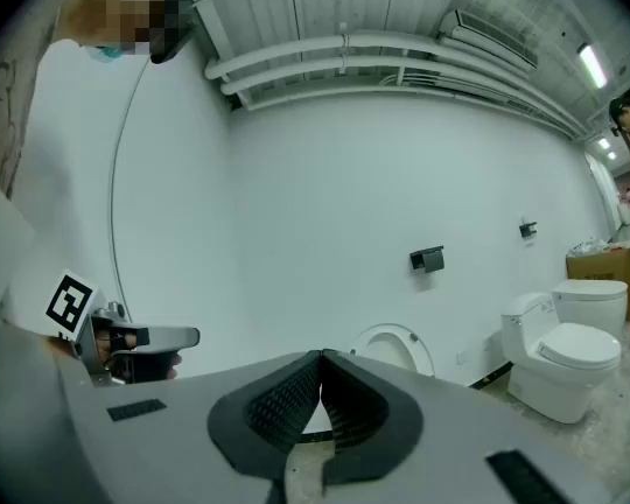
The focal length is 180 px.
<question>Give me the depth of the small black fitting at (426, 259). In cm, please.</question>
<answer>About 69.3 centimetres.</answer>
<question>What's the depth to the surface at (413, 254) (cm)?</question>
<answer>About 75.3 centimetres.</answer>
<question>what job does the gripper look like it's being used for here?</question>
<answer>It looks like a bathroom task around a toilet, though the exact step isn't clear.</answer>
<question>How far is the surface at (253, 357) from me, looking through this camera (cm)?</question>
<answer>About 72.3 centimetres.</answer>
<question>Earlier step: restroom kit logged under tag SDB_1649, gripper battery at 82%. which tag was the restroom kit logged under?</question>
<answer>The restroom kit was logged under tag SDB_1649.</answer>
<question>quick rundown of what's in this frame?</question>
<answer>A fisheye view past a gripper with black fingertips shows a white-walled room with toilets, dark wall-mounted holders, overhead pipes, a cardboard box and another hand-held device with a square marker on the left.</answer>
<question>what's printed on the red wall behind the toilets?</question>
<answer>The wall is white, not red, and looks plain.</answer>
